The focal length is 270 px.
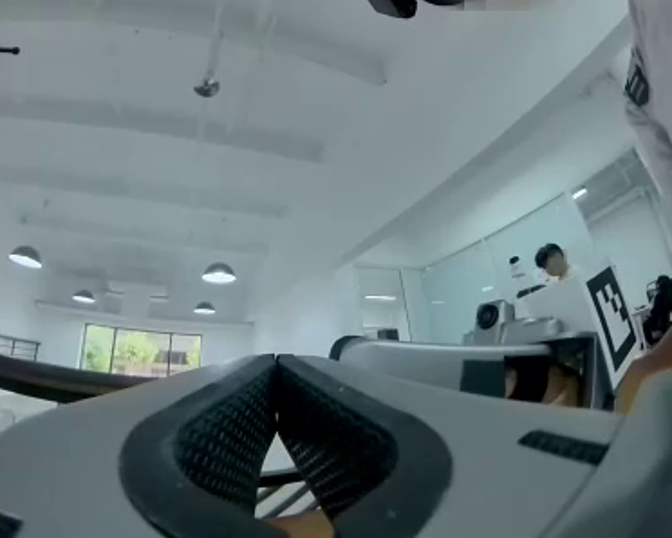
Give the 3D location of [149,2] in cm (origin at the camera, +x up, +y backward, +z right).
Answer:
(240.3, -139.1, -157.8)

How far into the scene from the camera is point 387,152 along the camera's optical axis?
3050 millimetres

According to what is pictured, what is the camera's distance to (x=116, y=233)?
4.10 m

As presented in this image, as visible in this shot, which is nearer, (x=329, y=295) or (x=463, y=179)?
(x=463, y=179)

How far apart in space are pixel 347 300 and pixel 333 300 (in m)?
0.22

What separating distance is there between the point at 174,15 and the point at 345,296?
4.23 meters

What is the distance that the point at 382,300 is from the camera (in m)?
4.67

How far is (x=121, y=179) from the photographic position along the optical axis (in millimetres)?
3332

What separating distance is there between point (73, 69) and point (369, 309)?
17.149ft

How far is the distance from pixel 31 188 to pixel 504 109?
6.39 metres

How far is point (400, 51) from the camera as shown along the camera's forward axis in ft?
8.14

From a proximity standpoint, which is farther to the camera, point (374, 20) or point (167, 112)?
point (167, 112)

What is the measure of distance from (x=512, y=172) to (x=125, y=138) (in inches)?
204.20

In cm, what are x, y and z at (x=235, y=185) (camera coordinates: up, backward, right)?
(135.0, -406.4, -159.5)

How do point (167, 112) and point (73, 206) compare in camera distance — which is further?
point (73, 206)

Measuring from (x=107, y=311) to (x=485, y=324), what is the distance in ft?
23.40

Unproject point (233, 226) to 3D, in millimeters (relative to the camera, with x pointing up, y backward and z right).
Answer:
(794, -4935, -1936)

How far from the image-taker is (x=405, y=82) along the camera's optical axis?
2.76 metres

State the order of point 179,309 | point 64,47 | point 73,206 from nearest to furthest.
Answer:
point 64,47, point 73,206, point 179,309

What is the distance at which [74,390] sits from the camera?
1.300 feet

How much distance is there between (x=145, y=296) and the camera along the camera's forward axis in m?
5.40

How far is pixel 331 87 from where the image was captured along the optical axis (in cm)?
279.5

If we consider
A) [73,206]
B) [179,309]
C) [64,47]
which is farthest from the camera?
[179,309]
